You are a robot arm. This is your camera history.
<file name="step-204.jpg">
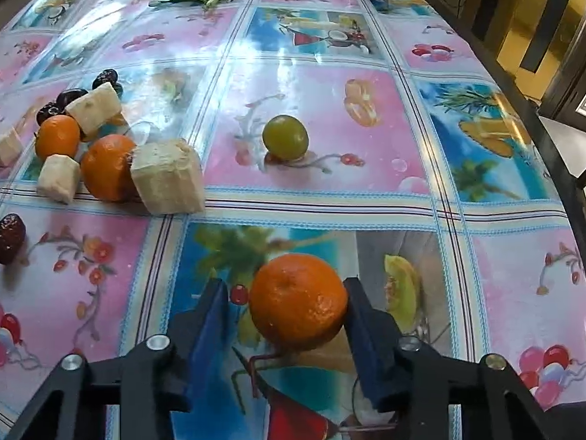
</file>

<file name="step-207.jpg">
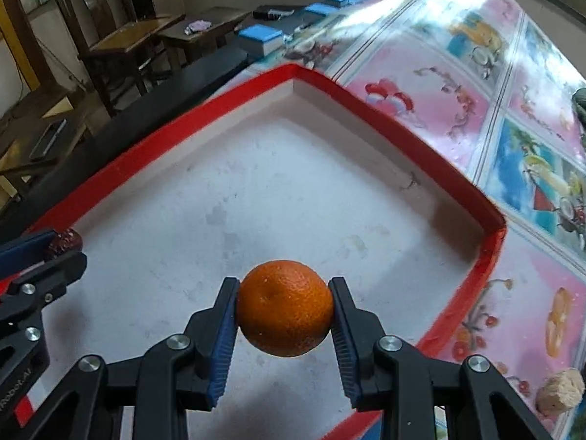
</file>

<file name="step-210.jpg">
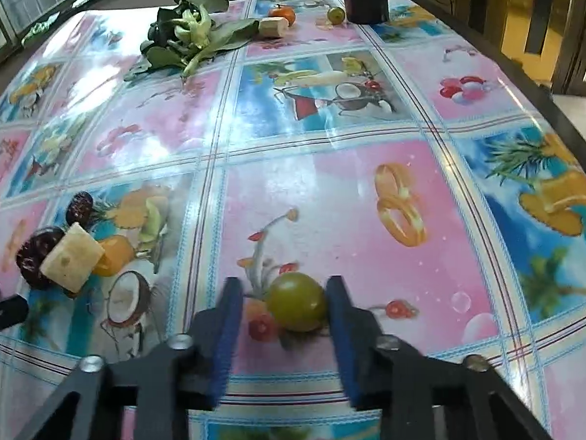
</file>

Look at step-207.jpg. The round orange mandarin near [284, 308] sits 9.2 cm from the camera.
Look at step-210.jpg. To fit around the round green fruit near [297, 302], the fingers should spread 2.3 cm.
